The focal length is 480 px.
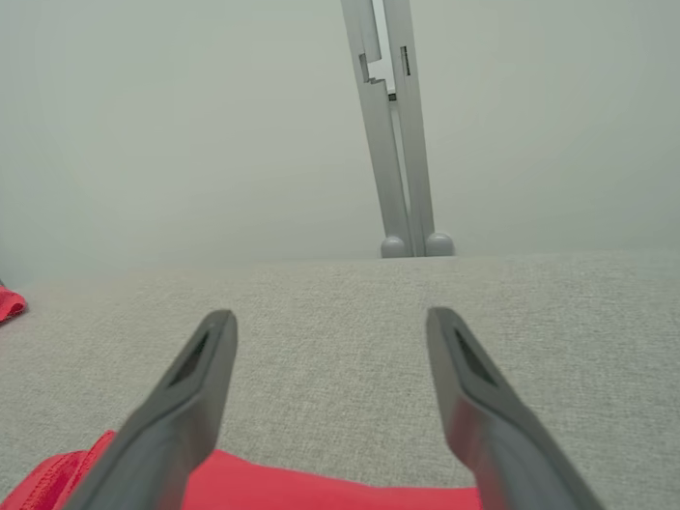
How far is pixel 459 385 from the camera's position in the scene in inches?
3.35

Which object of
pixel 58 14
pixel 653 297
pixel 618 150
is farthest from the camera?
pixel 58 14

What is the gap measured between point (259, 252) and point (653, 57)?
1.995 ft

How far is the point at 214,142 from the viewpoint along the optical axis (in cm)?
75.9

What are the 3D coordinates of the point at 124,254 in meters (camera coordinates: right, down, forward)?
(-0.436, -0.001, 0.943)

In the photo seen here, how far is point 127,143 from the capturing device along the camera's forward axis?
809 millimetres

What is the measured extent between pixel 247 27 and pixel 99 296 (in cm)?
41.3

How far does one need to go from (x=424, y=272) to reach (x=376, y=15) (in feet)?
1.27

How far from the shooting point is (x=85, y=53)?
0.75 metres

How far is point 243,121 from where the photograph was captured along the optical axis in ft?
2.39

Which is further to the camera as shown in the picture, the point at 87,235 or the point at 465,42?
the point at 87,235

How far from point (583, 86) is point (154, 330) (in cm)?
54.9

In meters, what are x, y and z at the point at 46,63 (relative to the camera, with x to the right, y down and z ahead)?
(-0.486, -0.319, 0.775)

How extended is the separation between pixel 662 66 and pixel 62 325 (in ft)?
2.26

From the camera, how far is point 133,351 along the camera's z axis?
36.3cm

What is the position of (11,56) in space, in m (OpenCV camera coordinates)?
(-0.559, -0.339, 0.788)

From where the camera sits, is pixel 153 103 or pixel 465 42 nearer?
pixel 465 42

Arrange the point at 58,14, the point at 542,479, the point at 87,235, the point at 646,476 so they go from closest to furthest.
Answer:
the point at 542,479
the point at 646,476
the point at 58,14
the point at 87,235

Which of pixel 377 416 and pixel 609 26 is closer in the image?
pixel 377 416

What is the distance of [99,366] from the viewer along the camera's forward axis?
35.4 cm

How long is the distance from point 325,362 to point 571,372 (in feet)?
0.46

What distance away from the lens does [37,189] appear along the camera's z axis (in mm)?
923

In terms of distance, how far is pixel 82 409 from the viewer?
1.022 feet
